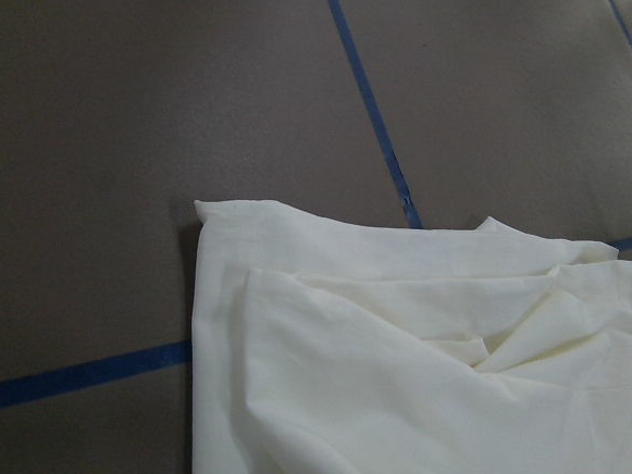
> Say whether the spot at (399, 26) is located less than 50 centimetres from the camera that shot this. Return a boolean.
True
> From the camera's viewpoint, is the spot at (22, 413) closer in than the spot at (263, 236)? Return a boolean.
True
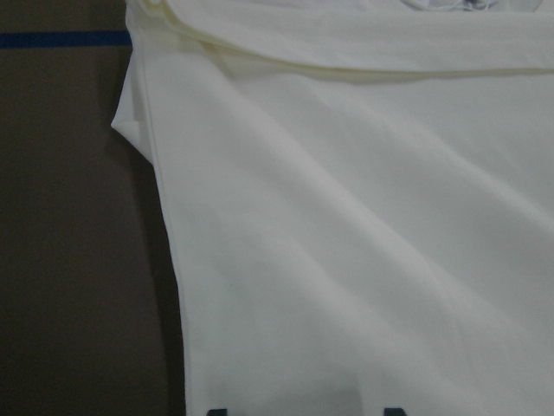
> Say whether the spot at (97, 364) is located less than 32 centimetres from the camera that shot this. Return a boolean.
True
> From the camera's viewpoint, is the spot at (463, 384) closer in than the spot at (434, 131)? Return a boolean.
True
